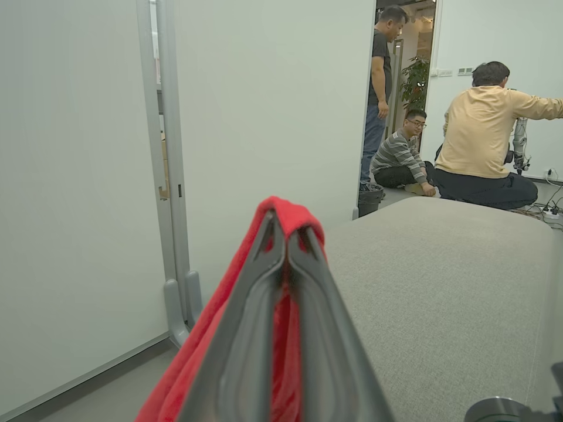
Work out how far pixel column 303, row 46 is from the camera's viewpoint. Depth: 0.968 metres.
What's the camera depth reading for pixel column 56, row 271? Maybe 0.586 metres.
Which is farther out, pixel column 491, row 29 or pixel column 561, row 33? It would be pixel column 491, row 29.
